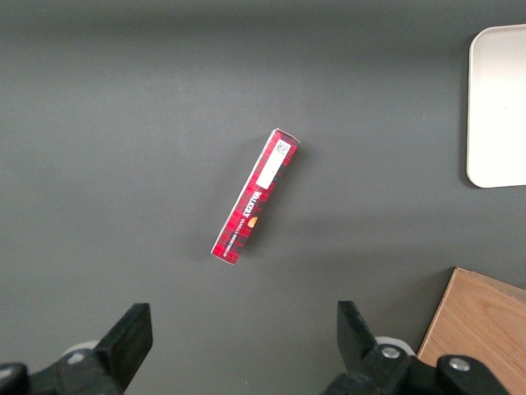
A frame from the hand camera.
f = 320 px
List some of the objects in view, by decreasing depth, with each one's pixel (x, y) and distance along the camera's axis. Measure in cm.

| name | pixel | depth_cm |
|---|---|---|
| white tray | [496, 149] | 54.9 |
| red Walkers shortbread box | [280, 146] | 46.0 |

